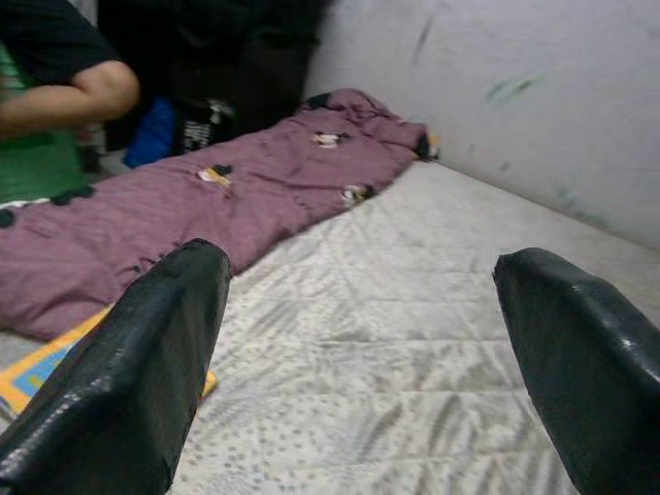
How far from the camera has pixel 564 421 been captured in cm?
7.6

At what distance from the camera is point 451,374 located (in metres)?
0.61

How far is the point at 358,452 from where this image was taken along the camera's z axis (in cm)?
48.2

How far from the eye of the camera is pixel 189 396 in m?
0.08

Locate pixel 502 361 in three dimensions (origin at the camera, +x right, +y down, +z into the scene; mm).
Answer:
(272, 188, 663)

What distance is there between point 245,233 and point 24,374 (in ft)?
1.27

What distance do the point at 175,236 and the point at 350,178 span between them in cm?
48.6

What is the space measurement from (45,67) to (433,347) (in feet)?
3.55

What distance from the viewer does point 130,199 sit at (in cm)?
80.4

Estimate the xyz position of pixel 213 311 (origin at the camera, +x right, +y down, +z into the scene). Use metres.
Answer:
(-0.025, 0.015, 0.090)

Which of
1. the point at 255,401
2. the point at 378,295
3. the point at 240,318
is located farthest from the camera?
the point at 378,295

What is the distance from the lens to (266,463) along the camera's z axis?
44.9 cm

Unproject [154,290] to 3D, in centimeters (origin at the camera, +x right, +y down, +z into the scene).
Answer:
(-2.9, 0.8, 6.9)

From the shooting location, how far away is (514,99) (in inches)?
49.33

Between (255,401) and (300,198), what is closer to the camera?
(255,401)

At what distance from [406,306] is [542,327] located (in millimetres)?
658

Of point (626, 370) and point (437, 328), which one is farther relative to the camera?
point (437, 328)

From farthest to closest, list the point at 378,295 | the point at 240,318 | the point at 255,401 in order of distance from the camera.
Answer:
the point at 378,295, the point at 240,318, the point at 255,401

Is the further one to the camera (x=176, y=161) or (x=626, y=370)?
(x=176, y=161)

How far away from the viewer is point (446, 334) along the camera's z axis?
68.8 centimetres

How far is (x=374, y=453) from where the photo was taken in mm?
485

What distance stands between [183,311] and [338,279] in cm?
68.3

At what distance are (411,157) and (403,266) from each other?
583 mm
